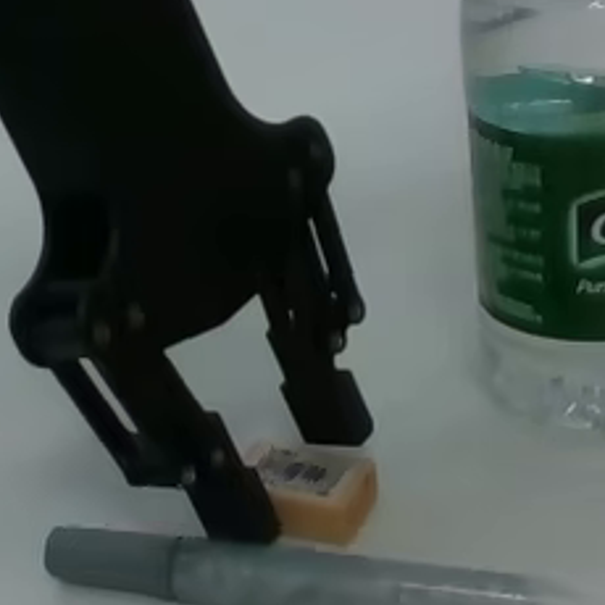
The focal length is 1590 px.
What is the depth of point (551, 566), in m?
0.364
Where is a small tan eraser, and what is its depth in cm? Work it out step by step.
Position in the image: (322, 487)
Endpoints: (268, 491), (373, 500)
Span in the image = sqrt((373 - 268)^2 + (500 - 491)^2) = 105 px
True span ≈ 2.6 cm
Depth = focal length * true span / span in the image = 1590 * 2.6 / 105 = 39.4 cm
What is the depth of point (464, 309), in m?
0.481
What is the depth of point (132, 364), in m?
0.336
